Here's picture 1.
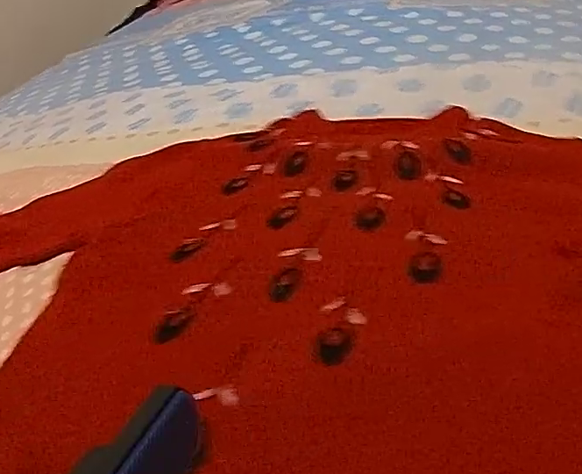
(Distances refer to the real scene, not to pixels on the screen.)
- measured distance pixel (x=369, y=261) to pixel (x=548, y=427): 154 millimetres
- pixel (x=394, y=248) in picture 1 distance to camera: 325 millimetres
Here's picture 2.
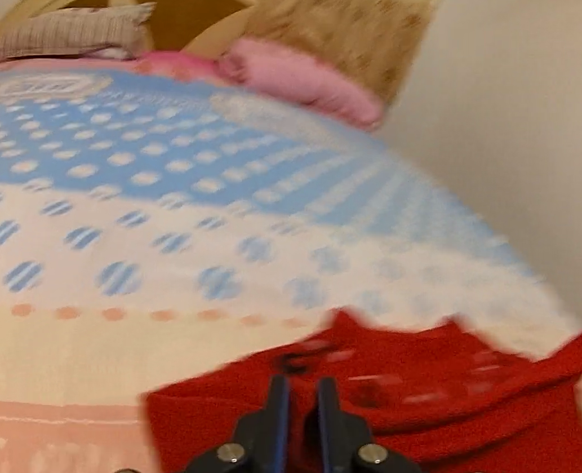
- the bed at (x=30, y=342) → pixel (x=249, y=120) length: 628 millimetres
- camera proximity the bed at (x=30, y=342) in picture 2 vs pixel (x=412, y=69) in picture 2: the bed at (x=30, y=342) in picture 2
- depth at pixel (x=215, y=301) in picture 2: 231 millimetres
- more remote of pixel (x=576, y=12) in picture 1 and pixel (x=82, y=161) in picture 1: pixel (x=576, y=12) in picture 1
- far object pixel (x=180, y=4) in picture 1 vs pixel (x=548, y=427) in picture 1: pixel (x=180, y=4) in picture 1
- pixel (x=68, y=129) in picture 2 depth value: 402 millimetres
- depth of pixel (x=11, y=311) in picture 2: 156 millimetres
